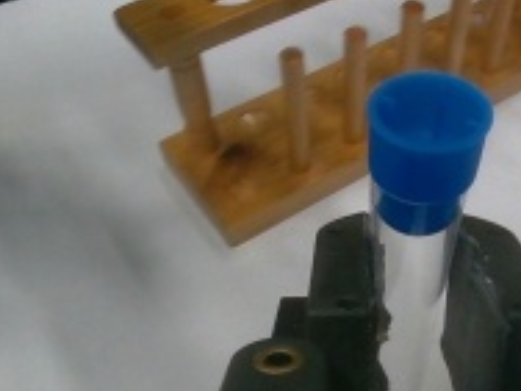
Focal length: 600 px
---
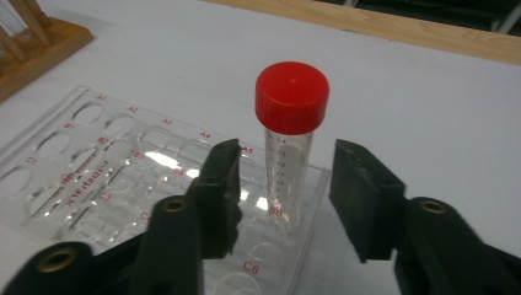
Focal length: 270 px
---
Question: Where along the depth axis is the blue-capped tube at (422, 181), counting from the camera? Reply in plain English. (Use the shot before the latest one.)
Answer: It's roughly 0.063 m from the lens.

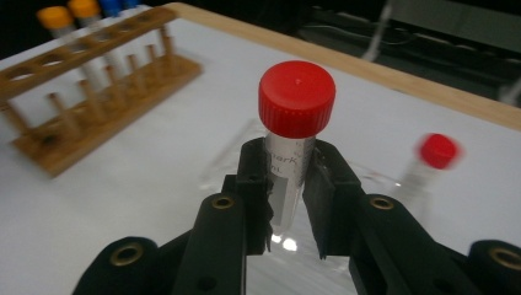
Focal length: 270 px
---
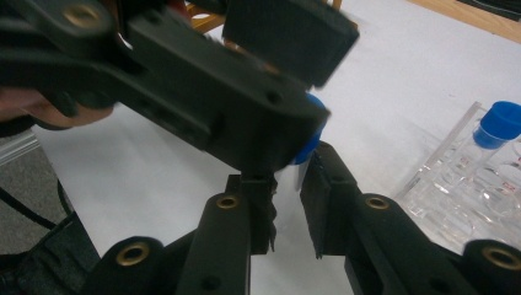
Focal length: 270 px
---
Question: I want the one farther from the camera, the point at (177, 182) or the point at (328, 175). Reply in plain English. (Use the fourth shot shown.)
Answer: The point at (177, 182), by depth.

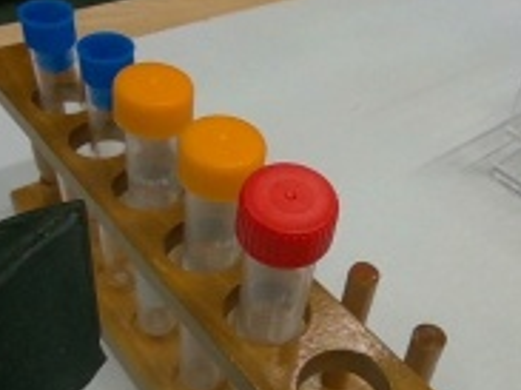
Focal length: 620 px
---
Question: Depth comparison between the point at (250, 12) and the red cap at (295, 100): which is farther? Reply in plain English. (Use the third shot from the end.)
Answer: The more distant is the point at (250, 12).

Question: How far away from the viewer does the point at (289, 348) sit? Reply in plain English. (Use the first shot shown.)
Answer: Approximately 0.072 m.

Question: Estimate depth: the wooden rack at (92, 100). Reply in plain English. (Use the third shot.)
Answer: The wooden rack at (92, 100) sits about 0.282 m away.

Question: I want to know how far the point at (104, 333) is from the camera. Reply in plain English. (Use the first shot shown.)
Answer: Maybe 0.246 m.

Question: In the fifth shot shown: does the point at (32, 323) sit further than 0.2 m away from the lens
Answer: no

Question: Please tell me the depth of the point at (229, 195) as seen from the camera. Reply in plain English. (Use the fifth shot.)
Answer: Looks like 0.151 m.

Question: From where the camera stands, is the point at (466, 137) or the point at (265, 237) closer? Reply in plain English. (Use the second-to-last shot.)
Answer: Closer: the point at (265, 237)

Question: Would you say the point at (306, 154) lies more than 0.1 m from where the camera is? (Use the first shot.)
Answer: yes

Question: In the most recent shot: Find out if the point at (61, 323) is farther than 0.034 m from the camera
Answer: yes

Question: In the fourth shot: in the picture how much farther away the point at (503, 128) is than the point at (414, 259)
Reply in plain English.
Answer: It's 0.057 m deeper.

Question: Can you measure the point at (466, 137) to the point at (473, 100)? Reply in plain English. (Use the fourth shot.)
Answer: It comes to 0.155 m.

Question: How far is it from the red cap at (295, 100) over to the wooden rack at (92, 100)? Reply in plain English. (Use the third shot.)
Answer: Roughly 0.295 m.

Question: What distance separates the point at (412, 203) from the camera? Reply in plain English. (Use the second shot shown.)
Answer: About 0.069 m from the camera.

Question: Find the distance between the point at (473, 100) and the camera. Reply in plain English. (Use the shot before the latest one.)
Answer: Roughly 0.283 m from the viewpoint.

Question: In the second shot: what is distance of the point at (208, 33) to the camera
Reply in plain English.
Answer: Looks like 0.320 m.

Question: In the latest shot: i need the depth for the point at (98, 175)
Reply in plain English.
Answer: Around 0.202 m.

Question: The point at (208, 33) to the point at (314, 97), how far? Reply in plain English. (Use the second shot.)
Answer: ~0.288 m

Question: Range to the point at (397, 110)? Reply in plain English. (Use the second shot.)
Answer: Roughly 0.237 m.

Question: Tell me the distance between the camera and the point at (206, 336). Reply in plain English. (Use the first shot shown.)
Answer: Roughly 0.239 m.

